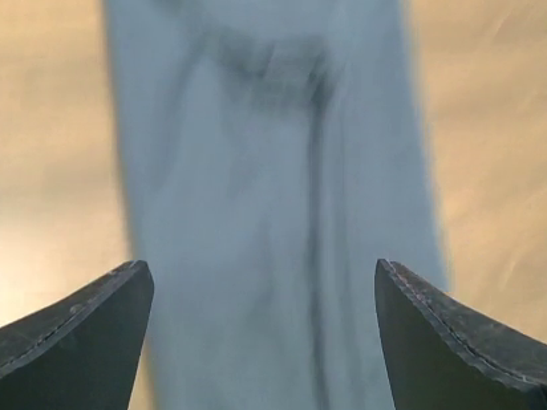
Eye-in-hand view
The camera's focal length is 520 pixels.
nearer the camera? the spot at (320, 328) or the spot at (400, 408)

The spot at (400, 408).

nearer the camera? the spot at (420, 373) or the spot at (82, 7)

The spot at (420, 373).

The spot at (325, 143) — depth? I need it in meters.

Roughly 0.36 metres.

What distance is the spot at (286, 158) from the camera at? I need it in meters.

Roughly 0.35 metres.

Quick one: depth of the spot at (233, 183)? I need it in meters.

Roughly 0.33 metres.

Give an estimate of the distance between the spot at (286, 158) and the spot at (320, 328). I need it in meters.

Roughly 0.11 metres.

